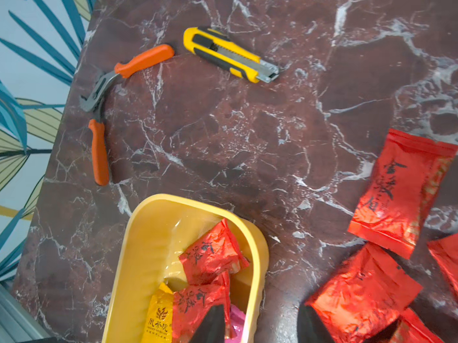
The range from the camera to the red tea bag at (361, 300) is 0.198 m.
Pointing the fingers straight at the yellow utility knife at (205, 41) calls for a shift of 0.075 m left and 0.124 m up.
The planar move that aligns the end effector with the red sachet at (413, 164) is 0.132 m right and 0.023 m up.
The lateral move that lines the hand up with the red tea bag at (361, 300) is 0.091 m right.
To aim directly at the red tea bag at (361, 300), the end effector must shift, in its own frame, down.
